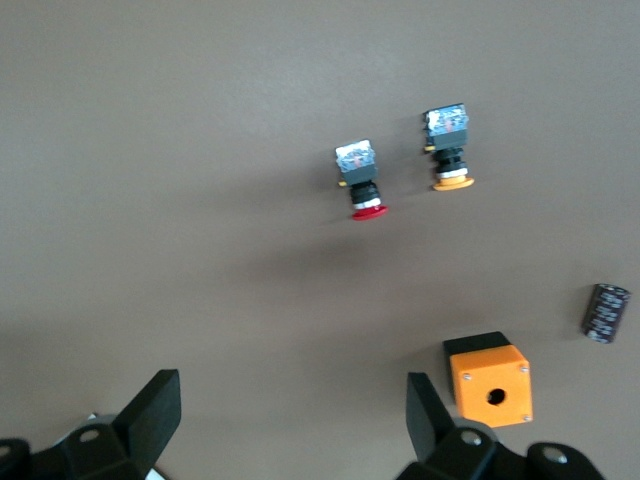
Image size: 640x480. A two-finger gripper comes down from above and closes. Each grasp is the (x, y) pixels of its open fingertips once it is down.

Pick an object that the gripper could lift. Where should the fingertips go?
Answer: [[414, 152], [471, 142]]

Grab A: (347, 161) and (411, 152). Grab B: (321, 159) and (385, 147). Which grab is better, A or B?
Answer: B

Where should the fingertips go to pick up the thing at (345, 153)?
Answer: [[331, 186], [384, 172]]

